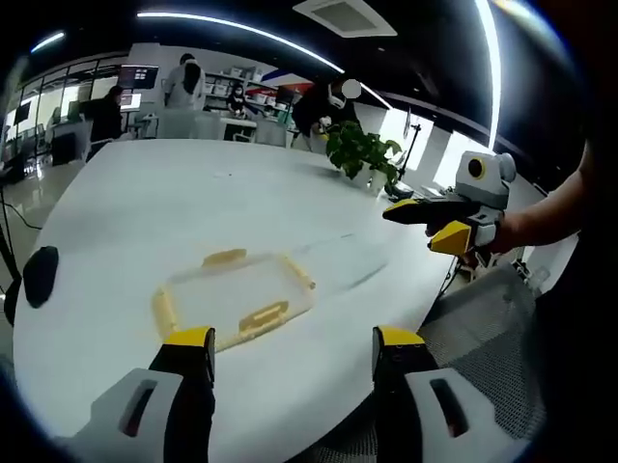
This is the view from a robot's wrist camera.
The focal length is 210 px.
Operator: i need the depth for point x=403, y=356
(Unit: mm) Digits only.
Robot: 72
Operator: please estimate depth for point x=292, y=77
(Unit: mm) Digits only.
Robot: 4676
Operator: Would point x=297, y=151 be more than 1000 millimetres from the camera in this shot? Yes or no?
Robot: yes
Operator: If I drew a straight line from point x=336, y=340 to point x=233, y=278, how long would it be, in mm? Digits only.
Robot: 150
Operator: Would point x=387, y=162 be more than 1000 millimetres from the camera in this shot? Yes or no?
Robot: no
Operator: Which one is less deep in the scene, point x=336, y=340 or point x=233, y=278?
Robot: point x=336, y=340
Operator: Depth of point x=316, y=302 from the viewer, in mm? Digits only.
Robot: 260
